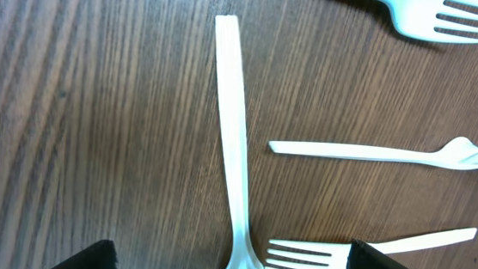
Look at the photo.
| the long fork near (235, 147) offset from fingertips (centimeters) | 0 to the right; 2 up; 5 forward |
